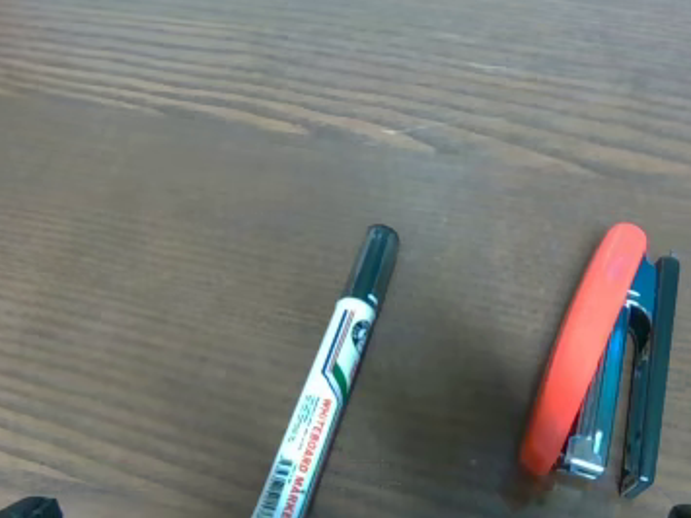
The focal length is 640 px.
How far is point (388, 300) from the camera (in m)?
0.25
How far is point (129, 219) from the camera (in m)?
0.27
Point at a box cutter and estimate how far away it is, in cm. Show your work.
Location: (619, 310)
Edges: (555, 343), (667, 370)
Apparent size = sqrt((667 - 555)^2 + (370 - 343)^2) = 115 px
Actual size: about 4.1 cm
Distance from the camera = focal length * actual size / apparent size = 640 * 4.1 / 115 = 22.8 cm
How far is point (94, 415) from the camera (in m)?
0.22
